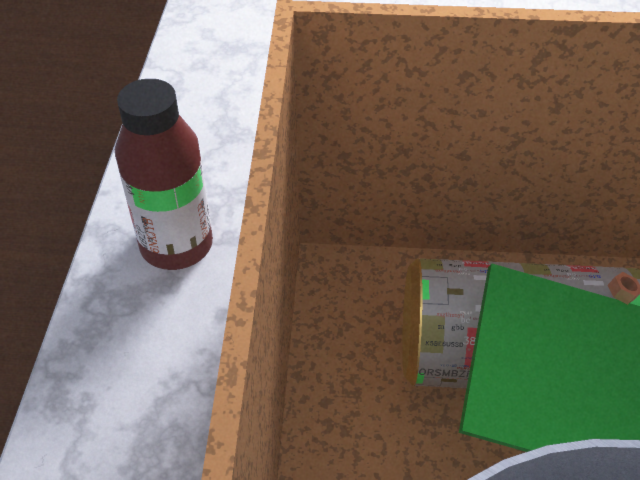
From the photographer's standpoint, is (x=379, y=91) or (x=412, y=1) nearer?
(x=379, y=91)

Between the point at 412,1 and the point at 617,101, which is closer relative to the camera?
the point at 617,101

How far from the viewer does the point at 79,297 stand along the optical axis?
48.9 cm

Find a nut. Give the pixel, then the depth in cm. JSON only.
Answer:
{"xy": [624, 288], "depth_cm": 39.0}

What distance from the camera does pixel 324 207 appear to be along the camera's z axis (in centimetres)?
48.6

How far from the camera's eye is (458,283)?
0.41 meters

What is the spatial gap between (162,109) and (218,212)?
0.398 ft

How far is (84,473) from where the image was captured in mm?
418

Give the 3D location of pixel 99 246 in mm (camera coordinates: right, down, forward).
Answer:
(-136, 4, 514)

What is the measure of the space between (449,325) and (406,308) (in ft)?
0.14

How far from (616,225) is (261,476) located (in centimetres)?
27.0

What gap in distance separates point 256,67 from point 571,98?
281mm

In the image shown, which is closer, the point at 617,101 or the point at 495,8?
the point at 495,8

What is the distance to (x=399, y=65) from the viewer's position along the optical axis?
1.328 feet

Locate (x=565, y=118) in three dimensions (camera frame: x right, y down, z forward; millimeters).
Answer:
(125, -62, 424)

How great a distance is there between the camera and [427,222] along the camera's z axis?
0.49 meters

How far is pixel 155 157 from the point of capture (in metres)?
0.44

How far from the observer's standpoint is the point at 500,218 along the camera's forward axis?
19.08 inches
